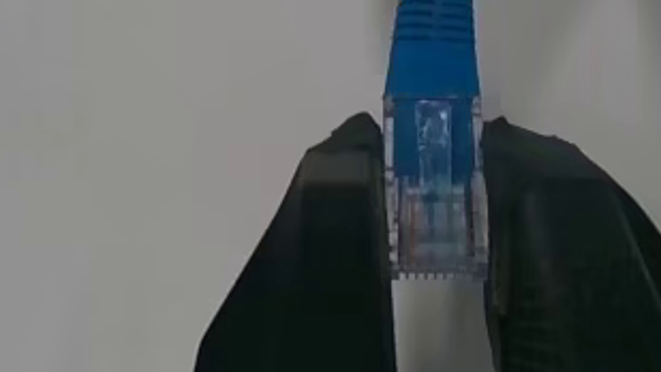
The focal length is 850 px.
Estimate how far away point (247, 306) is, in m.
0.068
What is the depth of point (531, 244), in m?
0.072
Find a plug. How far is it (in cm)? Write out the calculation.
Location: (433, 101)
Edge pixels: (383, 131), (479, 127)
Apparent size = sqrt((479 - 383)**2 + (131 - 127)**2) = 96 px
Actual size ~ 1.1 cm
Depth = focal length * actual size / apparent size = 850 * 1.1 / 96 = 9.7 cm
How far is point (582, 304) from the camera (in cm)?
6.6
